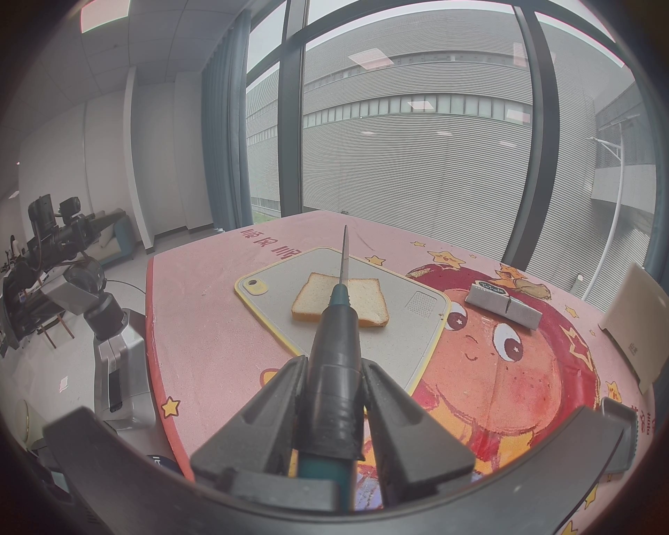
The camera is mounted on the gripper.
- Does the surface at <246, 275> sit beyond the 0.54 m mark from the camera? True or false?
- false
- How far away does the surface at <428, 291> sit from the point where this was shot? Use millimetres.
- Looks like 246 mm.
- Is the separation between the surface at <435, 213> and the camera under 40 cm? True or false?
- false
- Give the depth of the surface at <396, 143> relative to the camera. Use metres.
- Somewhere near 0.792 m.
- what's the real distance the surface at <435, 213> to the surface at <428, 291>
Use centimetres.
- My estimate is 73.0 cm.
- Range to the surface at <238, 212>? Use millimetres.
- Somewhere near 1704 mm.
